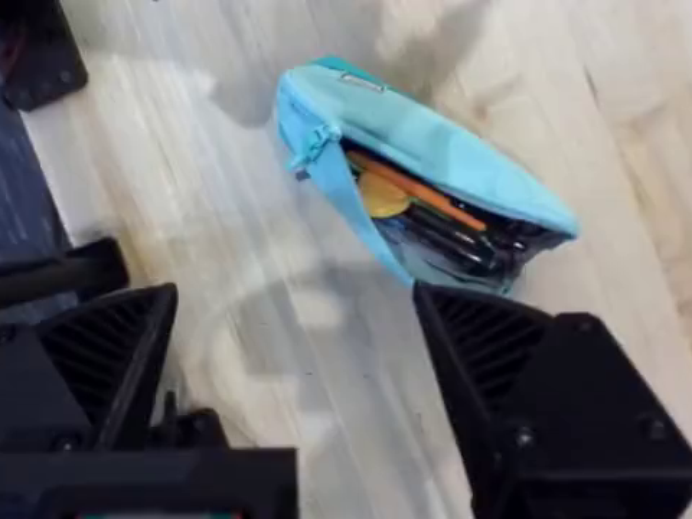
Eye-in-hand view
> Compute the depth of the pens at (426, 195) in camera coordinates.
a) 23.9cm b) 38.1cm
b) 38.1cm
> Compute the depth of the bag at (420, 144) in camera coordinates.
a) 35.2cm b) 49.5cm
a) 35.2cm
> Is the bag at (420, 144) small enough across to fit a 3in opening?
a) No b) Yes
a) No
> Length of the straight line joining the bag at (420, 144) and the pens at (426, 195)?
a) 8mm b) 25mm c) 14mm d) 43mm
d) 43mm
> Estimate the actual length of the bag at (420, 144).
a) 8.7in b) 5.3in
a) 8.7in
